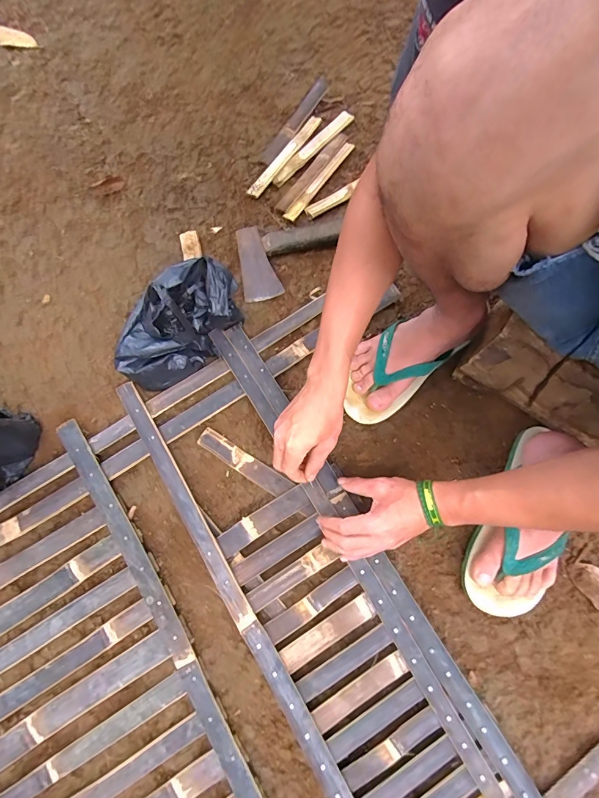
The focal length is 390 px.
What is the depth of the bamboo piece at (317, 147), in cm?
71.7
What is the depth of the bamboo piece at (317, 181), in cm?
70.2
